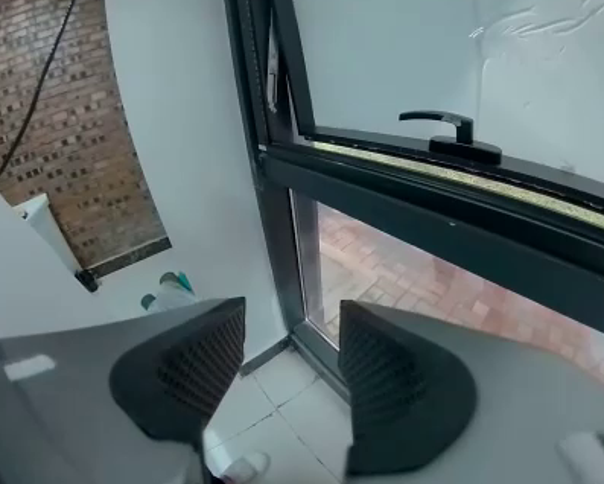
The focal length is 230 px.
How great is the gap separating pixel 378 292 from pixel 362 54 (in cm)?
93.4

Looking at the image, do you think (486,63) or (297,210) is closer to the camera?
(486,63)

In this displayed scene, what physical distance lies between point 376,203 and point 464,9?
295mm

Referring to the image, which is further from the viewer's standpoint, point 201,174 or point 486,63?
point 201,174

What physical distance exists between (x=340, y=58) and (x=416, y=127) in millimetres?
201

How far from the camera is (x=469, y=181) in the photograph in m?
0.219

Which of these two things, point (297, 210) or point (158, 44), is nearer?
point (158, 44)

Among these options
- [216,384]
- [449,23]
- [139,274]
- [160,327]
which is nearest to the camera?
[160,327]

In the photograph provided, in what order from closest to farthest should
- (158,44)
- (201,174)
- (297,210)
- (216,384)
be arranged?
(216,384) < (158,44) < (201,174) < (297,210)

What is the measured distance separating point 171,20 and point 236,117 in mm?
254

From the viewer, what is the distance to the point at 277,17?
1.080 feet

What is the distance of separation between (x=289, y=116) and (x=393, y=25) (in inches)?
12.02

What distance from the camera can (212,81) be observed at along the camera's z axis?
39.0 cm

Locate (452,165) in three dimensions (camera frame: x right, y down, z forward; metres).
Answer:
(0.211, -0.098, 0.274)

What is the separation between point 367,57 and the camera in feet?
1.007

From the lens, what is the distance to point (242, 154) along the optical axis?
0.519 meters

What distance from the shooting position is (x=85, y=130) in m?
0.966

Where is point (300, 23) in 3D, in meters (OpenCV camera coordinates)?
(0.000, -0.459, 0.351)

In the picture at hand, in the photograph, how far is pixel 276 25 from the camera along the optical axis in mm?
343

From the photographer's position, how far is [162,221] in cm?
48.5

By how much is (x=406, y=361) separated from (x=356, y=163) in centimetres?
29.4

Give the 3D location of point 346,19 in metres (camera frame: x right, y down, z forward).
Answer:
(0.083, -0.387, 0.283)

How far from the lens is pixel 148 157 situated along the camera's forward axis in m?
0.397
